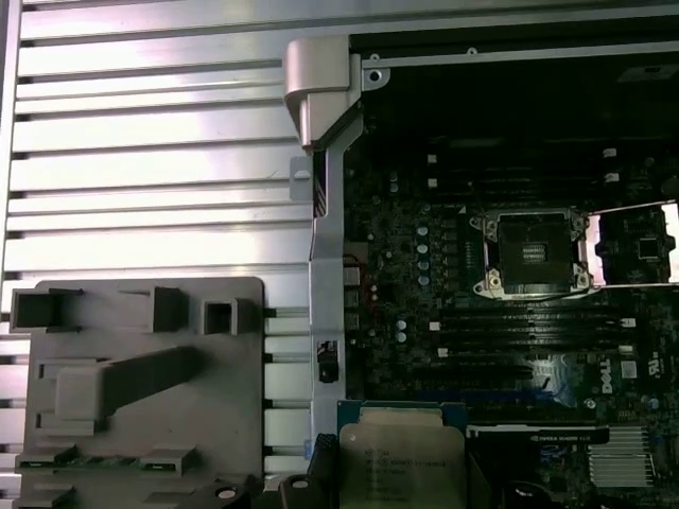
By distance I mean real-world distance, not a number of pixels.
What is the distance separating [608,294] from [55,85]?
1.793 ft

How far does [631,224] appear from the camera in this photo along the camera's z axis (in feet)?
1.108

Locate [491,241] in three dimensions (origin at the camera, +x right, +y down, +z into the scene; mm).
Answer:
(127, -16, 347)

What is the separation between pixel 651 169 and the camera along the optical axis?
342 millimetres

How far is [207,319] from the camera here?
334 mm

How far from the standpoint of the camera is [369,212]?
14.06 inches

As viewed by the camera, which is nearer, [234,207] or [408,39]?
[408,39]

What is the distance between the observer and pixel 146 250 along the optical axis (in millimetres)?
388

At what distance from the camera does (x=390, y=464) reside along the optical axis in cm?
13.9

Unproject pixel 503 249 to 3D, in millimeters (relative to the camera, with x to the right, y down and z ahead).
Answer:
(136, -9, 346)

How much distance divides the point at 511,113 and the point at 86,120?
1.272ft

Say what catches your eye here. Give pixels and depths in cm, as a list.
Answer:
- cpu (401, 467): 13.8 cm

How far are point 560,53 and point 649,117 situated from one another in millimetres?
141

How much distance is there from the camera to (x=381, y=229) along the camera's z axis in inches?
14.01

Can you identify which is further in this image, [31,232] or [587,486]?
[31,232]

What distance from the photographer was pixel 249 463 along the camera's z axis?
1.157 feet

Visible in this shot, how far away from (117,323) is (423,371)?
27.1cm
